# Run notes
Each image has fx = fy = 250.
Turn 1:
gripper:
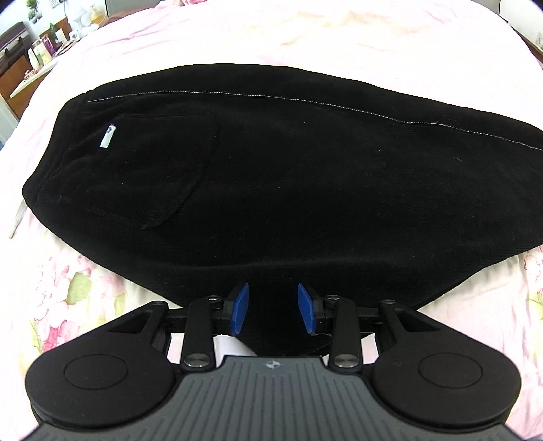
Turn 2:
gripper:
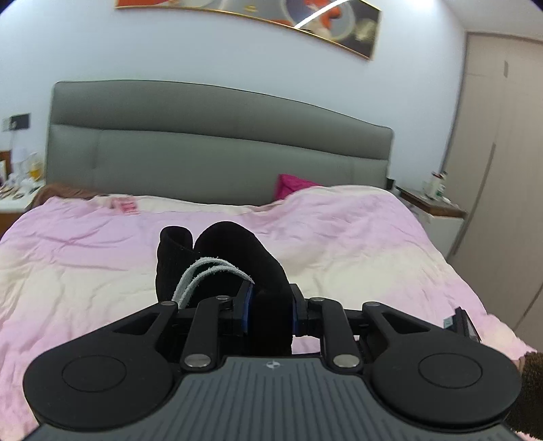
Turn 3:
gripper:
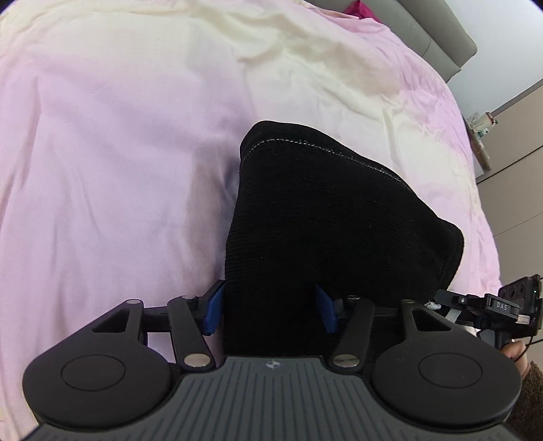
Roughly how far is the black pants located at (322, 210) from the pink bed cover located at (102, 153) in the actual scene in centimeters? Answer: Approx. 14.8 cm
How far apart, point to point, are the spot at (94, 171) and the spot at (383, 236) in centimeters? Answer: Approx. 19.1 cm
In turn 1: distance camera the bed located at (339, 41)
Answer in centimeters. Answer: Approx. 34.4 cm
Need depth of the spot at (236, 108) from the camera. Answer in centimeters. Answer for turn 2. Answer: Approx. 105.3 cm
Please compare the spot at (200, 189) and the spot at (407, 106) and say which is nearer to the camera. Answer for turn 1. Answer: The spot at (200, 189)
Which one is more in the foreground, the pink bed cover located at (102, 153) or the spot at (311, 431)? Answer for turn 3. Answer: The spot at (311, 431)
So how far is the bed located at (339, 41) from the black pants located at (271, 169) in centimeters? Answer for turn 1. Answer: Approx. 32.9 cm
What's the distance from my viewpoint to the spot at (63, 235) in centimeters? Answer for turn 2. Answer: Approx. 55.1 cm
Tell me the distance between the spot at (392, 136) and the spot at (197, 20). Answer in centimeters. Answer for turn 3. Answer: Approx. 38.0 cm
